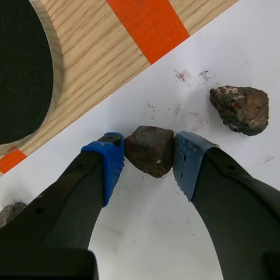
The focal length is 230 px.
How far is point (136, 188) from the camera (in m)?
0.13
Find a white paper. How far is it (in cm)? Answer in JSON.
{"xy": [267, 47], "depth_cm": 9.6}
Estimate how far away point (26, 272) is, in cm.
4.6
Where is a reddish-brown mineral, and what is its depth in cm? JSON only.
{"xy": [239, 108], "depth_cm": 8.8}
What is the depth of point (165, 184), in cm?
12.8
